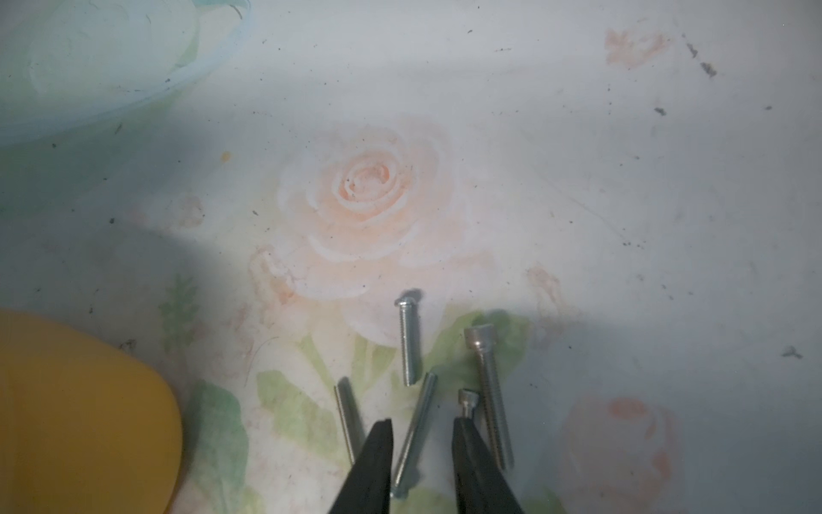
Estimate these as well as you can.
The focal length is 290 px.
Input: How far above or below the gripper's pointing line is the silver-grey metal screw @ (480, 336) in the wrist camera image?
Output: 0.5 inches up
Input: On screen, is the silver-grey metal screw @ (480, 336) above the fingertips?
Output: yes
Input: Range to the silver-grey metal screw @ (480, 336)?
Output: 4.6 inches
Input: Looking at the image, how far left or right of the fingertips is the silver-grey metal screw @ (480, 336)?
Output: 1.0 inches to the right
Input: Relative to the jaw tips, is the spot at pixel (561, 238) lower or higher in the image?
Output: higher
